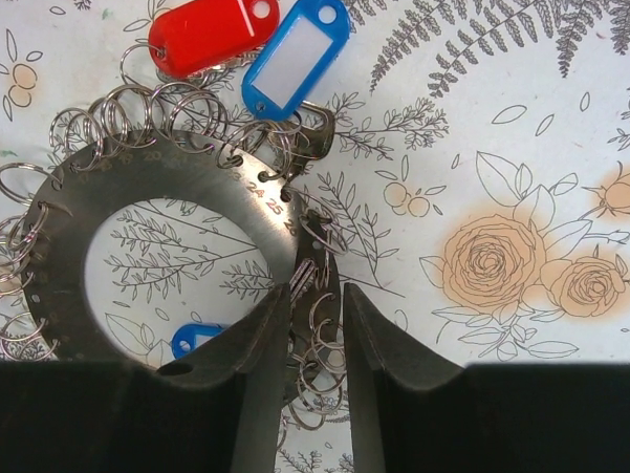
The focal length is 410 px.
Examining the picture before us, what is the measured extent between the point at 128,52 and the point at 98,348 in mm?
129

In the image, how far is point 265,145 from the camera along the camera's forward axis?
0.159m

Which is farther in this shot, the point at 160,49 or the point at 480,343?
the point at 480,343

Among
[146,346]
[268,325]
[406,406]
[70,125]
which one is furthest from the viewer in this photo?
[146,346]

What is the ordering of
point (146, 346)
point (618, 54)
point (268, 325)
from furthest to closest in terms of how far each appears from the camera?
1. point (146, 346)
2. point (618, 54)
3. point (268, 325)

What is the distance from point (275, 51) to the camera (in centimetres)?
14.7

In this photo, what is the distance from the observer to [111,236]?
0.175 metres

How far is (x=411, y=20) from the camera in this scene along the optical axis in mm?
143

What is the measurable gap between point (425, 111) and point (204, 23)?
84 millimetres

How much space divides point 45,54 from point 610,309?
0.245 meters

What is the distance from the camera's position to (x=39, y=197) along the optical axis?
0.172 meters

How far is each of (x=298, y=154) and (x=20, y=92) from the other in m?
0.112

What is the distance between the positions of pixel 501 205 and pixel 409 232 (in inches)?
1.44

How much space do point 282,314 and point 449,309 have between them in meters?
0.085

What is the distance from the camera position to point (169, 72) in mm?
151

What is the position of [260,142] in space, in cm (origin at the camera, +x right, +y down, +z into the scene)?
(-2.1, -3.6, 15.8)

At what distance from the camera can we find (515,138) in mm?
150

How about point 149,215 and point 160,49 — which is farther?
point 149,215

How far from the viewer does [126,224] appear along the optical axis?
173mm

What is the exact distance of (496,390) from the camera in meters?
0.032

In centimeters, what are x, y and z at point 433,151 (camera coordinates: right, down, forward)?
(4.4, -3.2, 15.4)

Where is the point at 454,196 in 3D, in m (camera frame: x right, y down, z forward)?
(0.054, -0.015, 0.158)

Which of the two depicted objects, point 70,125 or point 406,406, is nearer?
point 406,406
